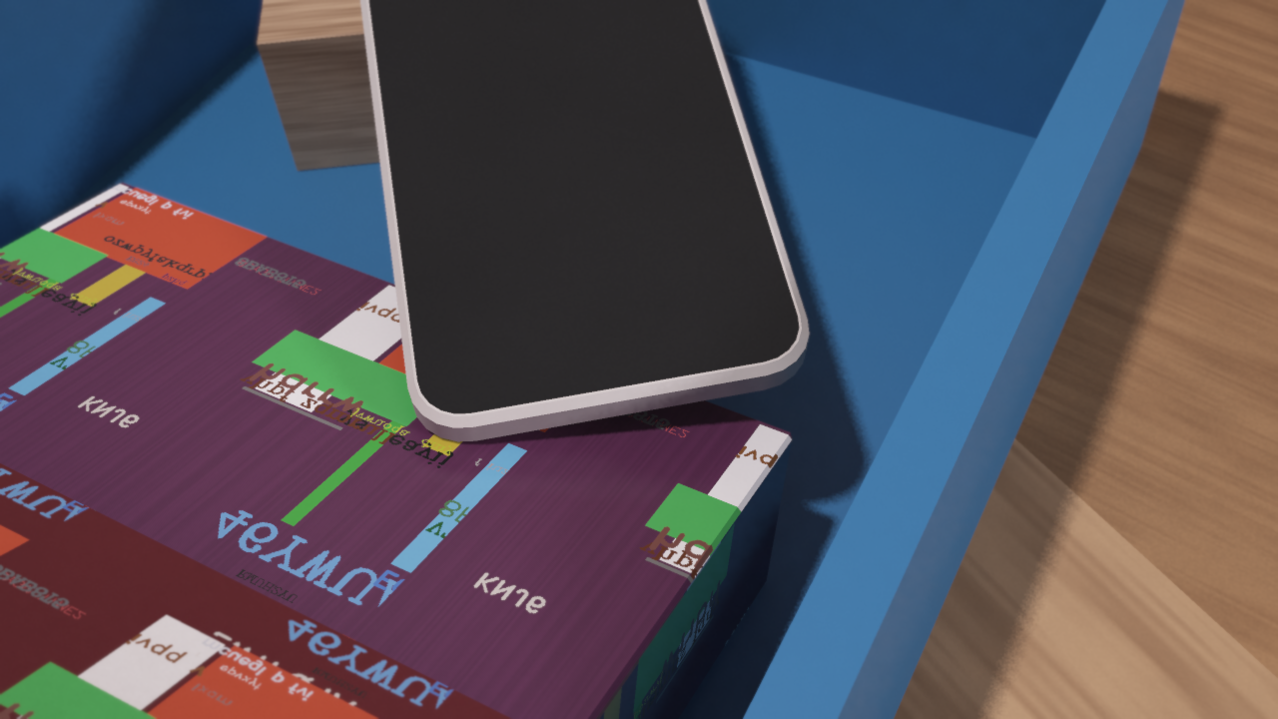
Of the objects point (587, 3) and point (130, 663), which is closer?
point (130, 663)

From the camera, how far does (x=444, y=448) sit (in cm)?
24.6

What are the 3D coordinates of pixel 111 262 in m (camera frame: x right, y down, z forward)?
(-0.111, -0.020, 0.286)

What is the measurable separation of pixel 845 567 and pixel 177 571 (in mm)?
94

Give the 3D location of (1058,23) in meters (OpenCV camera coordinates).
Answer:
(0.103, -0.083, 0.336)

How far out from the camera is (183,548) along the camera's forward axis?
22.1cm

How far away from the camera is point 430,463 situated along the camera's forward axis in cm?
24.2

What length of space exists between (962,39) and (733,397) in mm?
118

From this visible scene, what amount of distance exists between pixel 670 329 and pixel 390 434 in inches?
2.15

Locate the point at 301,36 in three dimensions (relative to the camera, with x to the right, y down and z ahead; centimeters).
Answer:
(-8.4, -8.0, 33.8)

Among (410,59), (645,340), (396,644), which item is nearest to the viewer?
(396,644)

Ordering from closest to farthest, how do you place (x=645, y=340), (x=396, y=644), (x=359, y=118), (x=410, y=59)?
(x=396, y=644), (x=645, y=340), (x=410, y=59), (x=359, y=118)

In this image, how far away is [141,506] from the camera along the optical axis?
0.228 metres

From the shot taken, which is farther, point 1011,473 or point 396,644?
point 1011,473

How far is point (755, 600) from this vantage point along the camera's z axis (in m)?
0.277

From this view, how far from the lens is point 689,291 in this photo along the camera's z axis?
0.255 m

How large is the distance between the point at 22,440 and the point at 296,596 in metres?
0.064

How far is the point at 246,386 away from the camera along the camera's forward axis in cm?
25.6

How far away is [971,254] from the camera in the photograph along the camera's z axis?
33.7cm

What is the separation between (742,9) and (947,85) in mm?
61

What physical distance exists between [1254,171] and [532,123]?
0.198 m

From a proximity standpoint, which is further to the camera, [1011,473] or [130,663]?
[1011,473]

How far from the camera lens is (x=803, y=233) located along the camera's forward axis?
13.56 inches
